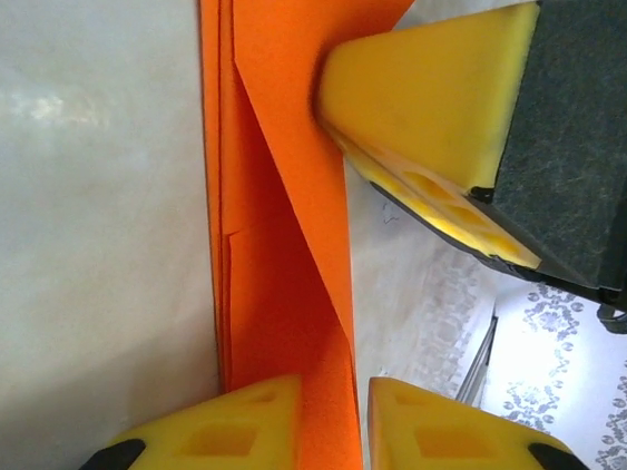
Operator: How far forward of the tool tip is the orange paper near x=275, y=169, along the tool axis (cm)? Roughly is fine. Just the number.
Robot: 1
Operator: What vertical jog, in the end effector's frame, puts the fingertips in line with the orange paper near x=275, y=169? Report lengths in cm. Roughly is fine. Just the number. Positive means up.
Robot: 5
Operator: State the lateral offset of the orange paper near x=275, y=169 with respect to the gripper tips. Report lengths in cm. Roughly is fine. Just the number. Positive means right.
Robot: -1
